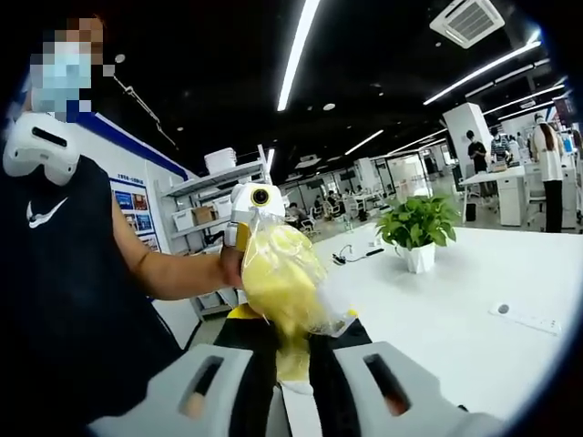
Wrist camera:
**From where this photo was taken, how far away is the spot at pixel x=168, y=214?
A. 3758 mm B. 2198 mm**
B. 2198 mm

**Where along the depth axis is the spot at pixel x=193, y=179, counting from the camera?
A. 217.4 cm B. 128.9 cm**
A. 217.4 cm

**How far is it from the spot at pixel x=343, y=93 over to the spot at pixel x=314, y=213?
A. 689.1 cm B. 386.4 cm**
B. 386.4 cm

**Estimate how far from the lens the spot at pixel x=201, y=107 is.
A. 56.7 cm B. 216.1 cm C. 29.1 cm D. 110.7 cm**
B. 216.1 cm

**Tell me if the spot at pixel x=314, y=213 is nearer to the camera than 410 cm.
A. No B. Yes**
A. No

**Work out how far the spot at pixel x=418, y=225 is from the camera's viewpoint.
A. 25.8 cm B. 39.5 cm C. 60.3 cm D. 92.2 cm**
C. 60.3 cm

